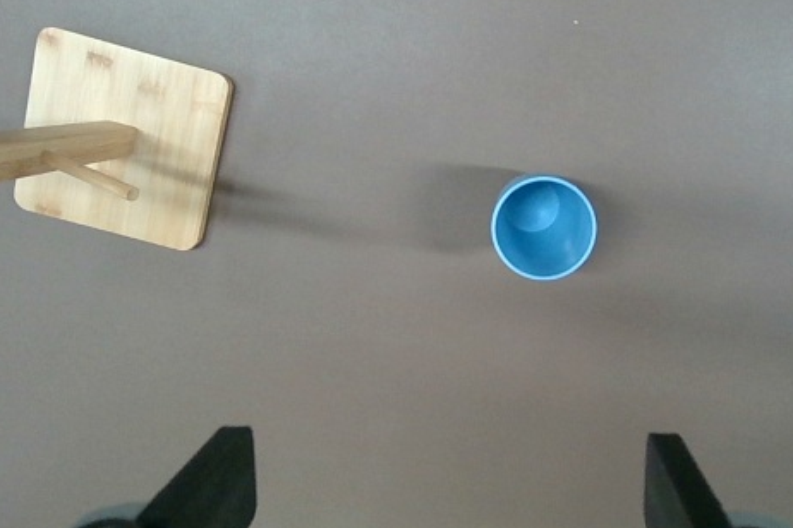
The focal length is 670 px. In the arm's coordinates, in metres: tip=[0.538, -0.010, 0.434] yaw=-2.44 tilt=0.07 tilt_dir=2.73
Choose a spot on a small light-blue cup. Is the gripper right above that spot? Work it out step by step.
Small light-blue cup: at (543, 220)
Where the gripper would land: (465, 212)
Offset right in the picture ~ 0.070 m
Offset up in the picture ~ -0.008 m
Picture right, in the arm's axes = (cos(yaw), sin(yaw)) = (cos(-2.44), sin(-2.44)) = (-0.764, -0.645)
Picture up, in the arm's axes = (-sin(yaw), cos(yaw)) = (0.645, -0.764)
Move = offset right * picture right + offset up * picture up = 0.070 * (-0.764, -0.645) + (-0.008) * (0.645, -0.764) = (-0.059, -0.039) m
Goal = tip + move = (0.538, -0.010) + (-0.059, -0.039) = (0.479, -0.049) m
Length of the move = sqrt((-0.059)**2 + (-0.039)**2) = 0.071 m
Lined up (within 0.02 m)? 0.071 >= 0.02, so no
